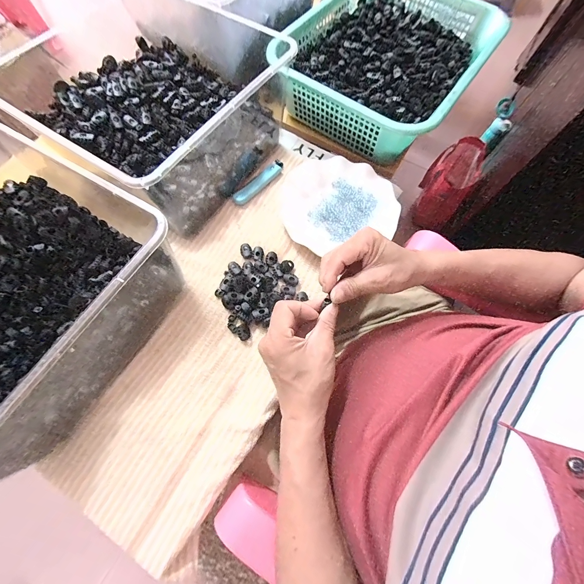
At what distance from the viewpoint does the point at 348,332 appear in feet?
1.43

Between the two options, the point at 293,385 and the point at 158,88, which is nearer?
the point at 293,385

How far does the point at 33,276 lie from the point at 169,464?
29.1cm

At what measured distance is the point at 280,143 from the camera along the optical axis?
481mm

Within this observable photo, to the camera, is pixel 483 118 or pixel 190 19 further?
pixel 483 118

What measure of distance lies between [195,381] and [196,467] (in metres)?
0.10

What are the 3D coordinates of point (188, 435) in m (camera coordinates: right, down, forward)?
(-0.125, 0.172, 0.321)

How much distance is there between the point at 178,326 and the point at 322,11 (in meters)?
0.61

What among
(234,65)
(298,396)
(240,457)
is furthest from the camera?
(234,65)

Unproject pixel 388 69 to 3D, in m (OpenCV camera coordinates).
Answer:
(0.167, -0.383, 0.460)

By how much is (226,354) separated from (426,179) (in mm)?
891

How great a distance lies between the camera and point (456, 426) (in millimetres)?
231

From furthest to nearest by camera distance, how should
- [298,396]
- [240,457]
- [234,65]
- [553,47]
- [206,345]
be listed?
1. [553,47]
2. [234,65]
3. [206,345]
4. [240,457]
5. [298,396]

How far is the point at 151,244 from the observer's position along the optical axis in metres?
0.25

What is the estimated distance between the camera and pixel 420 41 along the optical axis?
19.24 inches

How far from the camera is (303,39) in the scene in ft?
1.54

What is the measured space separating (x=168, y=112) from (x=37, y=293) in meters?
0.31

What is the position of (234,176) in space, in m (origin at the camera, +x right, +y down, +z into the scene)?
(-0.089, -0.178, 0.411)

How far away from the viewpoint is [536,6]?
5.583ft

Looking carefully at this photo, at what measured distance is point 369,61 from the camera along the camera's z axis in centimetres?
46.5

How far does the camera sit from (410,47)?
0.48 meters

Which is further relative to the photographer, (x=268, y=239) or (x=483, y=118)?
(x=483, y=118)

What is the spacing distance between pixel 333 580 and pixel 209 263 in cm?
37.2
